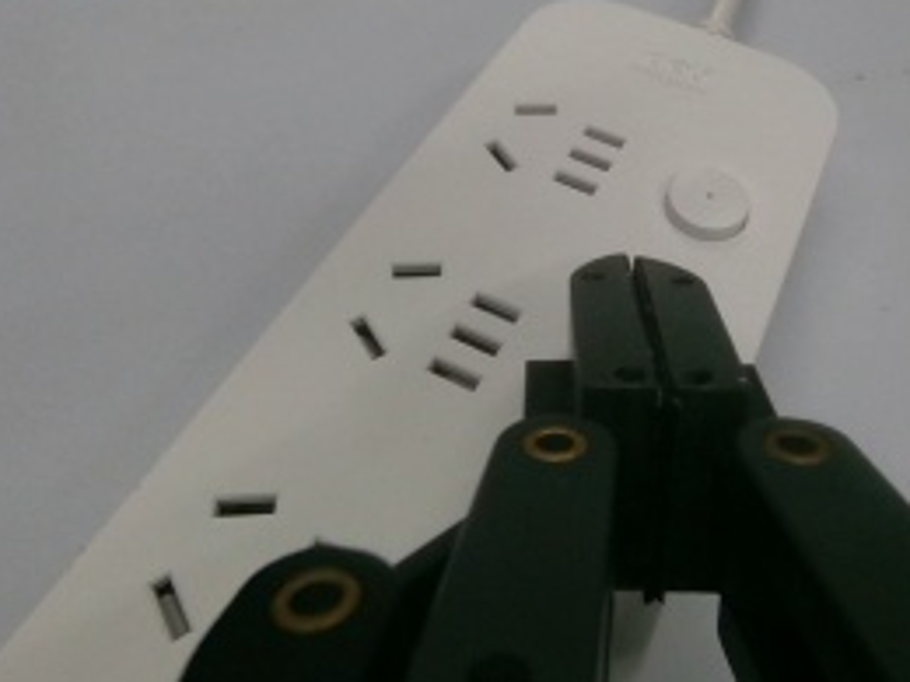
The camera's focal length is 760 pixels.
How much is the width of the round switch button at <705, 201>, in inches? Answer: 0.5
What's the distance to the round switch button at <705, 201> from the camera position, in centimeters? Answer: 12.9
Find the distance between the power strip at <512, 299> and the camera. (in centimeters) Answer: 11.8
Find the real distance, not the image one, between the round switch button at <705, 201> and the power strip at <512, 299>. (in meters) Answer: 0.038
